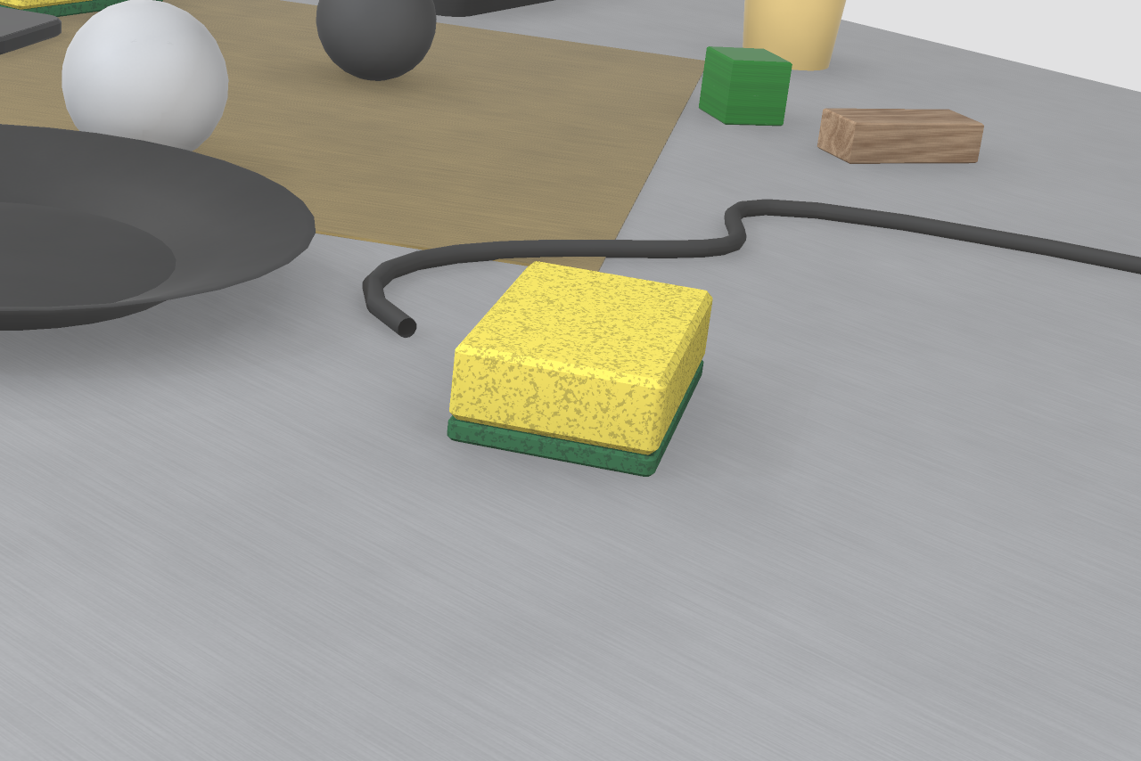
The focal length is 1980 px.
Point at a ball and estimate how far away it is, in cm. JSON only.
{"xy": [145, 75], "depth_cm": 72.5}
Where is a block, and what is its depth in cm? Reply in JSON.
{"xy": [899, 135], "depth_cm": 90.6}
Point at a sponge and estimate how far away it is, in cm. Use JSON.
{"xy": [581, 368], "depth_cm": 52.6}
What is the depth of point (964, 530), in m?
0.52
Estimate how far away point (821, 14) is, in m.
1.09
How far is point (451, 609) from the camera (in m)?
0.45
